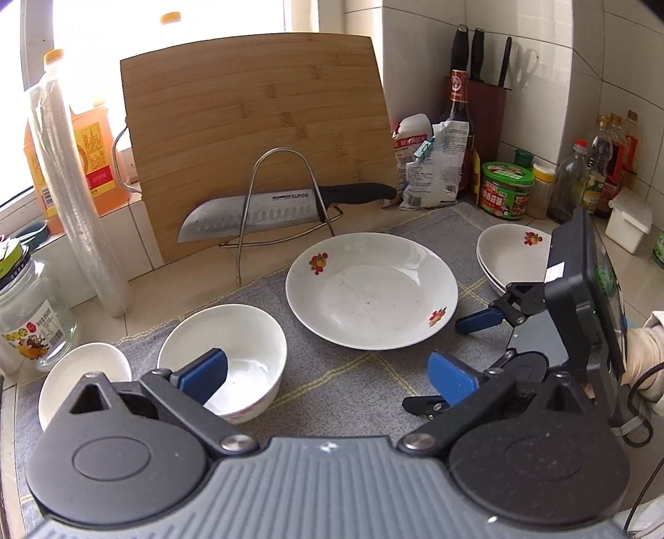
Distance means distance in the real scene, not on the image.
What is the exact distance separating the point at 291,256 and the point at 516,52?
23.36 inches

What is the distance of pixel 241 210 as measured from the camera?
33.7 cm

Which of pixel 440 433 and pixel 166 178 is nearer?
pixel 440 433

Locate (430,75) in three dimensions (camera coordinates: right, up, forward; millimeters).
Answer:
(198, 398, 489)

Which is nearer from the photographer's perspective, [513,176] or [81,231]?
[81,231]

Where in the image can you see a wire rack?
(250, 197)

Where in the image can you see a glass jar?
(29, 315)

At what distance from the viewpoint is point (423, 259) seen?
354 mm

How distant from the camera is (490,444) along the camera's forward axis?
5.4 centimetres

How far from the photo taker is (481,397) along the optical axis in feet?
0.25

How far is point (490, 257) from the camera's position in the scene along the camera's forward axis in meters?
0.37

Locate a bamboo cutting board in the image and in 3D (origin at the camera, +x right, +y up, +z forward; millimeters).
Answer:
(257, 137), at (-83, 166, 331)

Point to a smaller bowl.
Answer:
(79,369)

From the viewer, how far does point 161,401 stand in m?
0.07

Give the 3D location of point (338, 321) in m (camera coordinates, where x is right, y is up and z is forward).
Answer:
(0.010, -0.044, 0.314)

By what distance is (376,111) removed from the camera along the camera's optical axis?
402 mm

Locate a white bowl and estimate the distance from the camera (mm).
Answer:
(249,336), 269 mm

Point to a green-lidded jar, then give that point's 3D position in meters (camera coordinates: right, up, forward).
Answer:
(506,191), at (0.302, 0.148, 0.449)

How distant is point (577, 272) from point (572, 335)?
0.117 feet

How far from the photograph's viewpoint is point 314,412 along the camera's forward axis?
0.789 feet

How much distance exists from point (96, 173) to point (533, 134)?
0.74 m

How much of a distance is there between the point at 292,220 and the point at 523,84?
1.747 feet

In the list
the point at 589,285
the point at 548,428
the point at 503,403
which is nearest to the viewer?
the point at 548,428
